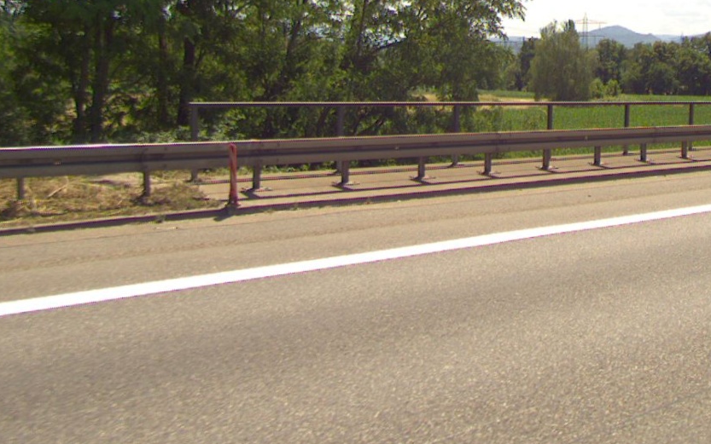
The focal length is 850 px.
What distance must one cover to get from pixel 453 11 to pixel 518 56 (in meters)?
2.02

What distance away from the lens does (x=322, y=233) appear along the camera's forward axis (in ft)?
28.4

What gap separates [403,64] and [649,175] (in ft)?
29.8

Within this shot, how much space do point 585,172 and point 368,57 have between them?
772cm

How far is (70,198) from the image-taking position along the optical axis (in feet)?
32.3

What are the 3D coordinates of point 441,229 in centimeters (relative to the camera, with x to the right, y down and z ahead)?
(90, 8, 873)

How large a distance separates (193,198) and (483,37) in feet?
41.3

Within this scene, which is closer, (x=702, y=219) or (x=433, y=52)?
(x=702, y=219)

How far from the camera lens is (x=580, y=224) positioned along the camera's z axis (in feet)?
30.9

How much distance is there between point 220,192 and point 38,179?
1.97 meters

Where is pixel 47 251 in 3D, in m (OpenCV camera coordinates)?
(-2.62, 0.21, 7.87)

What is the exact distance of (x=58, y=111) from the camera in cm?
1940

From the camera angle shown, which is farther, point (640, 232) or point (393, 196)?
point (393, 196)

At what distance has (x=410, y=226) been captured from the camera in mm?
8935

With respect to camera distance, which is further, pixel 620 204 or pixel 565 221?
pixel 620 204

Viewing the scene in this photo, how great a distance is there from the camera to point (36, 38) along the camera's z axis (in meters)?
17.3

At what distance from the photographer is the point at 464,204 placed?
10506 millimetres

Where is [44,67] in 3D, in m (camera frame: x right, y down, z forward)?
(-6.87, -3.38, 19.77)

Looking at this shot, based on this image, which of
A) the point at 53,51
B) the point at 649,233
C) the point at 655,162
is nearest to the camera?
the point at 649,233

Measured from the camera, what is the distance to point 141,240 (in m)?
8.27

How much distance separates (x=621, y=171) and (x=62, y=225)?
8.65m

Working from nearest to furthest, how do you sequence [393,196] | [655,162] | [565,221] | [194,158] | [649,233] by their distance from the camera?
1. [649,233]
2. [565,221]
3. [194,158]
4. [393,196]
5. [655,162]

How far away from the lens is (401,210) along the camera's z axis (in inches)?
393
